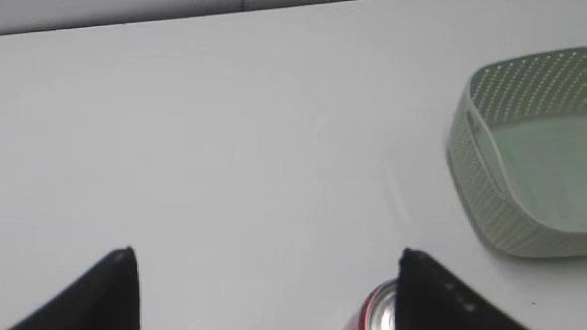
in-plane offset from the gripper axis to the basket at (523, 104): right 23.9 centimetres, down 5.7 centimetres
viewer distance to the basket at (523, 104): 46.8 centimetres
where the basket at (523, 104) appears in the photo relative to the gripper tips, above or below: above
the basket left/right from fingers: right 23.9 centimetres
